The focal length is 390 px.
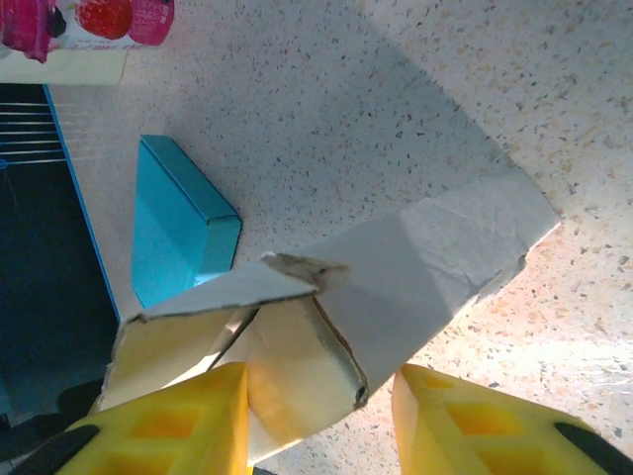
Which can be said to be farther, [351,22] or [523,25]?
[351,22]

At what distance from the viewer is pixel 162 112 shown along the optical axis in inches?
14.73

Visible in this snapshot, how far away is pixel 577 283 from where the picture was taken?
0.150m

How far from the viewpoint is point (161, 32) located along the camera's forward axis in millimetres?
327

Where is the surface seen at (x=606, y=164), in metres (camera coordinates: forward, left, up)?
(0.136, -0.102, 0.027)

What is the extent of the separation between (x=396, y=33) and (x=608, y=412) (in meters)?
0.186

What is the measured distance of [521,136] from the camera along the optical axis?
0.153 metres

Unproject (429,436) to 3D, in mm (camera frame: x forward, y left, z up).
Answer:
(64, -19, -33)

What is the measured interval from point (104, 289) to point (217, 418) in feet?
2.436

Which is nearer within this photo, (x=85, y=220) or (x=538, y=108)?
(x=538, y=108)

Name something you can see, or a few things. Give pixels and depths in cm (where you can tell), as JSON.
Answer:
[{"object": "paper box", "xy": [435, 257]}, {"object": "tabletop", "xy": [396, 90], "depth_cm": 18.9}, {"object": "blue box", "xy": [177, 223], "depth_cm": 33.0}]

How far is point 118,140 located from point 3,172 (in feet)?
1.096

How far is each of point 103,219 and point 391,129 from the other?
1.788 ft

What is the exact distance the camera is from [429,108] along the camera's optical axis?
0.179 metres

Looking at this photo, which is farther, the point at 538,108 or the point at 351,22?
the point at 351,22

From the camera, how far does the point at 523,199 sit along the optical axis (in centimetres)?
14.5

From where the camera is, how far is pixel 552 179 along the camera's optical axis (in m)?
0.149

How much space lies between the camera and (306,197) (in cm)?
25.3
